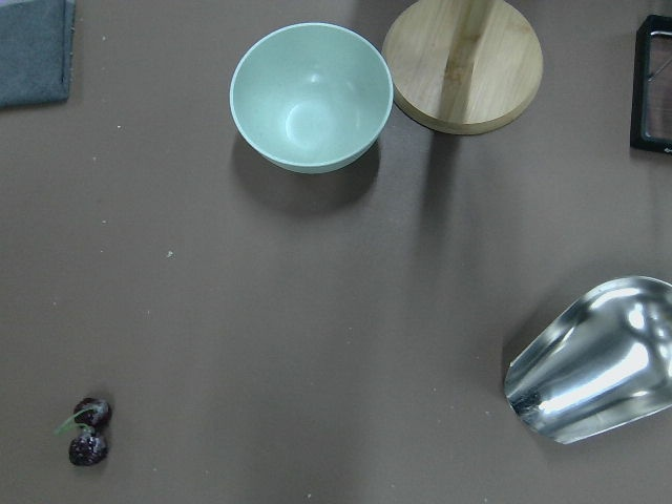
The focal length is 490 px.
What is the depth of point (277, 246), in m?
0.425
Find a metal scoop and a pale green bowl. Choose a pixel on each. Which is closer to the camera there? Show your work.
Metal scoop: pixel (593, 375), depth ≈ 36.6 cm
Pale green bowl: pixel (311, 95), depth ≈ 44.8 cm
Depths: 36.6 < 44.8
Closer to the camera: metal scoop
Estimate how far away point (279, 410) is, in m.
0.389
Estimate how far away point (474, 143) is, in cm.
44.3
